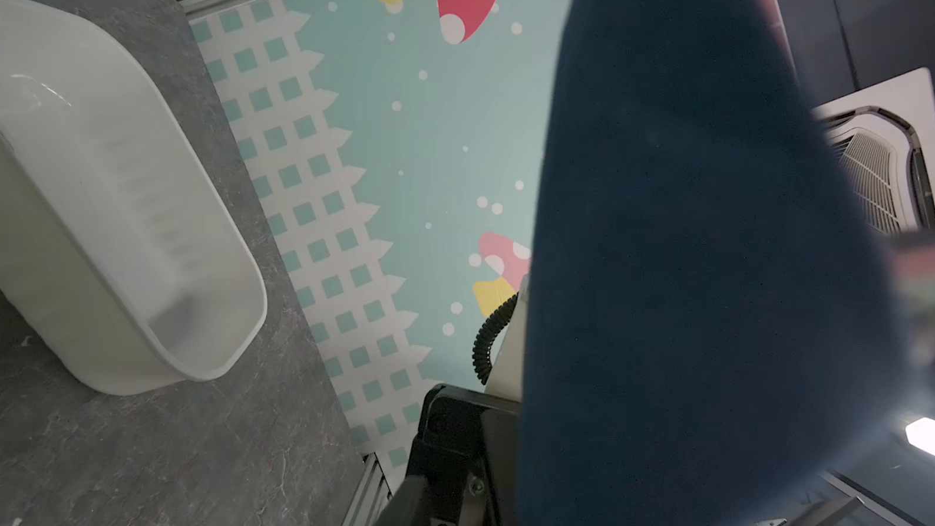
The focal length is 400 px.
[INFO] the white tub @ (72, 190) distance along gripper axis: 23.4 cm
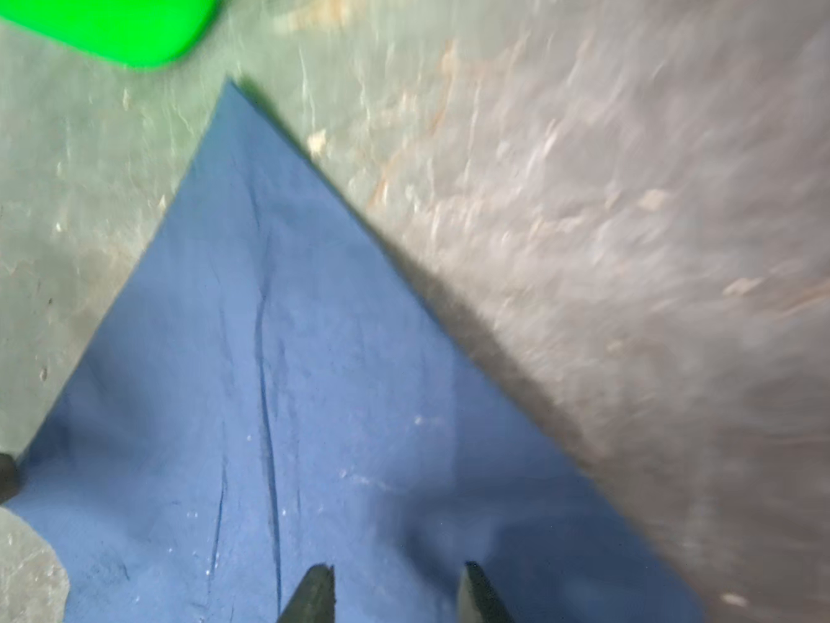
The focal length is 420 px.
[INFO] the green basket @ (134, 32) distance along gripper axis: 11.3 cm
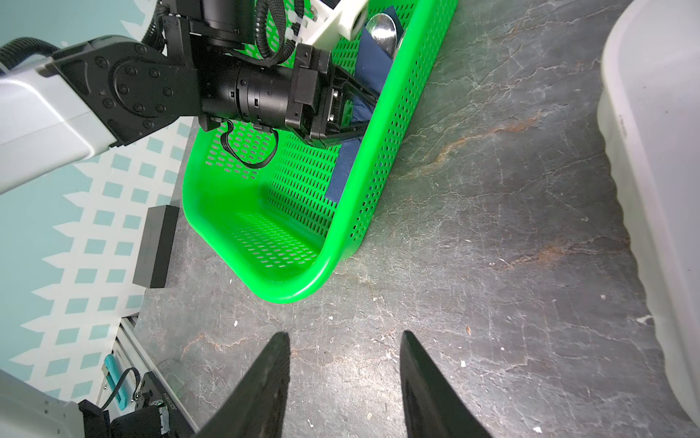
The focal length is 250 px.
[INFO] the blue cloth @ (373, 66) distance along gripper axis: 22.3 cm
